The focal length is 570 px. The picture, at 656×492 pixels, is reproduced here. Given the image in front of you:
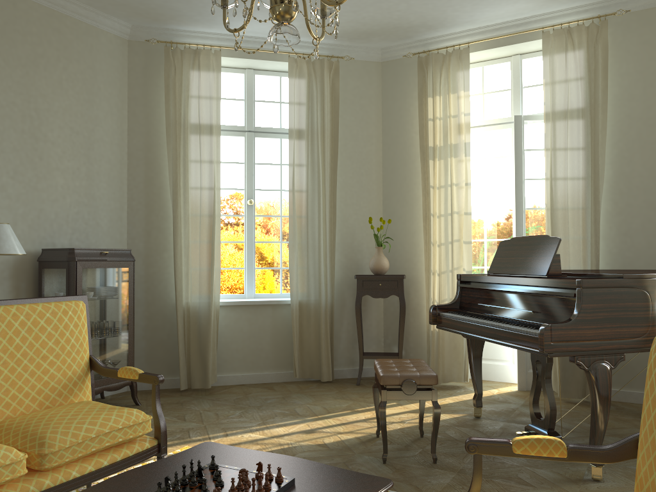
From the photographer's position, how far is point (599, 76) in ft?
16.5

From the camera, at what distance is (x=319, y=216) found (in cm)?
592

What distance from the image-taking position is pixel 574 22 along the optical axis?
5.18 m

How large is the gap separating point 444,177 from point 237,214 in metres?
2.25

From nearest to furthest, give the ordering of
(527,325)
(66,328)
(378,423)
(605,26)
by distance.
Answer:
(66,328)
(527,325)
(378,423)
(605,26)

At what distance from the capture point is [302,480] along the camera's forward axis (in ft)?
6.59

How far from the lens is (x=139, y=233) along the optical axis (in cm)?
567

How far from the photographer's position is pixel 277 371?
5.97 meters

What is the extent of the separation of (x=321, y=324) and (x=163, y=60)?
3.14 meters

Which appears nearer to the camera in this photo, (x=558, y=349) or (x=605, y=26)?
(x=558, y=349)

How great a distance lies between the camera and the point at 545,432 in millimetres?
3900

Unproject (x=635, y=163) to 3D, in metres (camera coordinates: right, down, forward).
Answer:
(2.74, -0.74, 5.06)

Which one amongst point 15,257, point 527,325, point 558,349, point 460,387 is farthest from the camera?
point 460,387

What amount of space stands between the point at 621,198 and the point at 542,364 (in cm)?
206

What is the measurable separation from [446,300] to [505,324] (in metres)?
2.04

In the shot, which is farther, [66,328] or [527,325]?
[527,325]

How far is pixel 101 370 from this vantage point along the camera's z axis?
9.93 feet

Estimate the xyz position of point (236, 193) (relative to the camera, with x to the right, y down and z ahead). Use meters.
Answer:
(-1.01, -0.58, 6.23)

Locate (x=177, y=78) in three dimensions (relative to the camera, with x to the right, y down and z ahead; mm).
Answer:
(-1490, -1661, 5633)

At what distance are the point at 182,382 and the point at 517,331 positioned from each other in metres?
3.36

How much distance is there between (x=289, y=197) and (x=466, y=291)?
2.20 m

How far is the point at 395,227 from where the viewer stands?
20.4 ft
